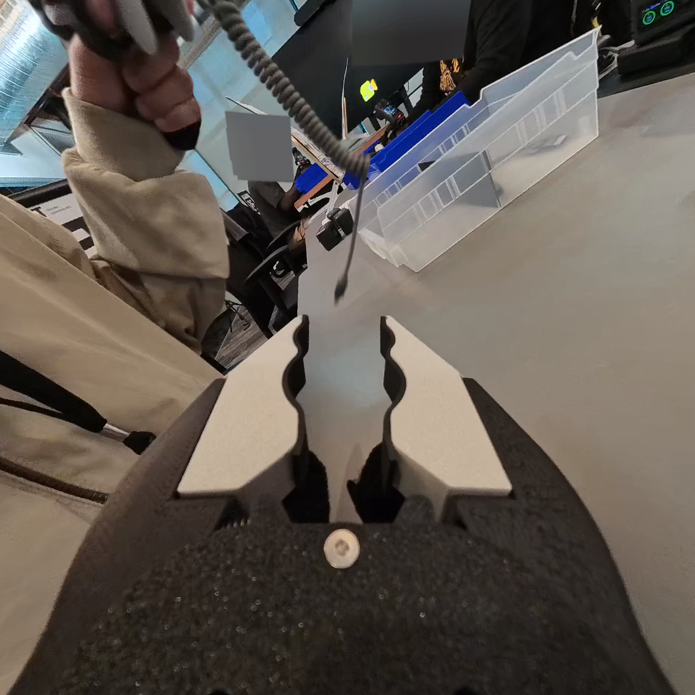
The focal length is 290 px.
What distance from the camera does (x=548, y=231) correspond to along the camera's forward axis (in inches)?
11.30

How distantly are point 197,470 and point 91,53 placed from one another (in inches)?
13.75

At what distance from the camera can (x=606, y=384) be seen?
0.535ft

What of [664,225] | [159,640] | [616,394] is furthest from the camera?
[664,225]

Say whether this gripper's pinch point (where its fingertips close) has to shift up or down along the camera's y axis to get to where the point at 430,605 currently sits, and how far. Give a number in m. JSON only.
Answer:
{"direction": "down", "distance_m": 0.053}

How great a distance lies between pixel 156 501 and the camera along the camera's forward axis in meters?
0.060

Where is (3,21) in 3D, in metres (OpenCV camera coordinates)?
(-2.535, -2.399, 2.148)

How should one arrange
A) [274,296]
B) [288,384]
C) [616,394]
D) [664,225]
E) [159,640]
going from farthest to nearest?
[274,296], [664,225], [616,394], [288,384], [159,640]

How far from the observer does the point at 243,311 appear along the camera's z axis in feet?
15.220

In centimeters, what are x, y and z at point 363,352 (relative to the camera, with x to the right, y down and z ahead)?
(1.9, 0.6, 34.4)

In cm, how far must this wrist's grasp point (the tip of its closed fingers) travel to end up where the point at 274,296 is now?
116.1

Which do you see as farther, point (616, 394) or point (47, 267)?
point (47, 267)

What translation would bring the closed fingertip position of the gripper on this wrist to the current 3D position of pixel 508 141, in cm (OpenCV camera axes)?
(18.5, -21.9, 18.0)

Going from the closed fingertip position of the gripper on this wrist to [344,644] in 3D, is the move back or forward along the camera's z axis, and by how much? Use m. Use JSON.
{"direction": "back", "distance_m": 0.112}

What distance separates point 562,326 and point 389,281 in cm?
26.2

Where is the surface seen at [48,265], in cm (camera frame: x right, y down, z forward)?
(-28.8, -7.9, 28.1)

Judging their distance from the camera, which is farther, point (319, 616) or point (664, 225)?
point (664, 225)

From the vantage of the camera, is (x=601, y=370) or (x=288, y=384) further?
(x=601, y=370)

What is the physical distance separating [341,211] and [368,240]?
0.428 m

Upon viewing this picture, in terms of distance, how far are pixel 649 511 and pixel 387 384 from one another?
0.122 meters

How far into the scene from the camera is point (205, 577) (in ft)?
0.152

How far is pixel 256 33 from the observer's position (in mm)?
3837

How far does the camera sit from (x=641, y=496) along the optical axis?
4.92 inches

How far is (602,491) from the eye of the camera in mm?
134

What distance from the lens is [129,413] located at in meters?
0.263

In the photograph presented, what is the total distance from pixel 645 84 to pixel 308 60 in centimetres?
375.2

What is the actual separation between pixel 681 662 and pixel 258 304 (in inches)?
55.60
